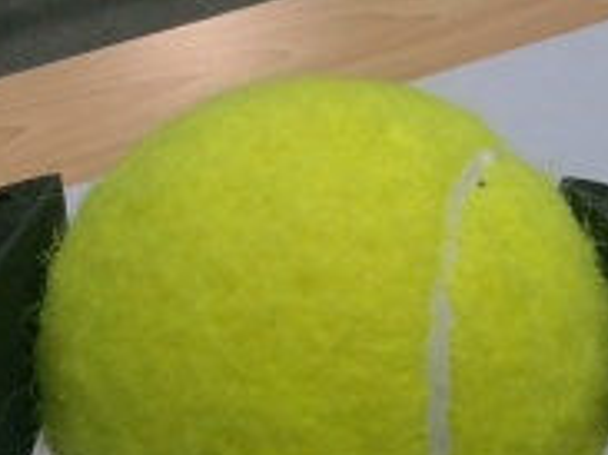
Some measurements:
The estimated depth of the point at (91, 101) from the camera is 37.5 centimetres.
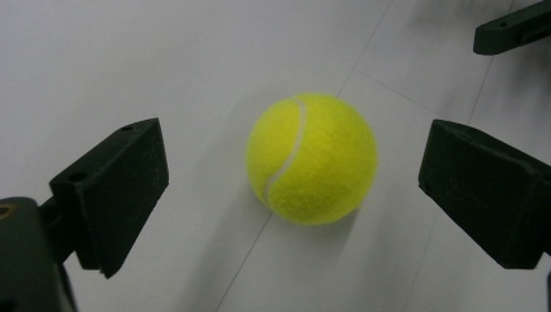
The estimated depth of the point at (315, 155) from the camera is 11.7 centimetres.
